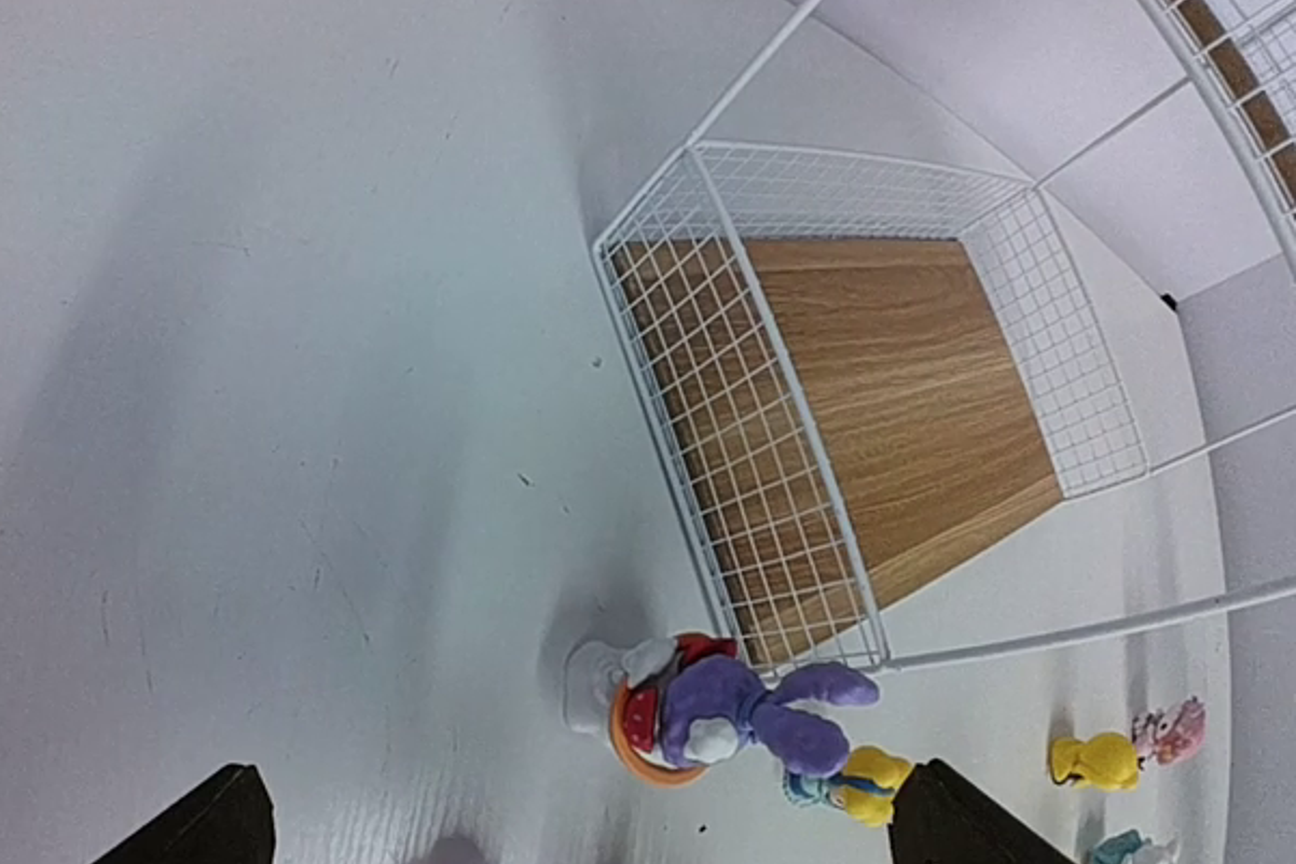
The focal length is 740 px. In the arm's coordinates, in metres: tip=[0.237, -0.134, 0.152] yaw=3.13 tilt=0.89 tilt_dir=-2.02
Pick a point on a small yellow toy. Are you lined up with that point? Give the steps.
Small yellow toy: at (872, 776)
Spot straight below the gripper: (368, 738)
Error right in the image ≈ 0.177 m
Error up in the image ≈ -0.021 m
Image right, in the arm's axes = (cos(yaw), sin(yaw)) = (cos(3.13), sin(3.13)) = (-1.000, 0.012)
Image up, in the arm's axes = (-sin(yaw), cos(yaw)) = (-0.012, -1.000)
Move = error right · image right + error up · image up = 0.177 · (-1.000, 0.012) + (-0.021) · (-0.012, -1.000) = (-0.177, 0.023) m
New position = tip + move = (0.237, -0.134) + (-0.177, 0.023) = (0.060, -0.111) m
Length of the move = √((-0.177)² + 0.023²) = 0.178 m
Lined up (within 0.02 m)? 0.178 ≥ 0.02, so no
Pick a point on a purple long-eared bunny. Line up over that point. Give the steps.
Purple long-eared bunny: at (719, 705)
Spot straight below the gripper: (368, 738)
Error right in the image ≈ 0.084 m
Error up in the image ≈ 0.013 m
Image right, in the arm's axes = (cos(yaw), sin(yaw)) = (cos(3.13), sin(3.13)) = (-1.000, 0.012)
Image up, in the arm's axes = (-sin(yaw), cos(yaw)) = (-0.012, -1.000)
Move = error right · image right + error up · image up = 0.084 · (-1.000, 0.012) + 0.013 · (-0.012, -1.000) = (-0.084, -0.012) m
New position = tip + move = (0.237, -0.134) + (-0.084, -0.012) = (0.153, -0.146) m
Length of the move = √((-0.084)² + (-0.012)²) = 0.085 m
Lined up before moving (within 0.02 m)? 0.085 ≥ 0.02, so no
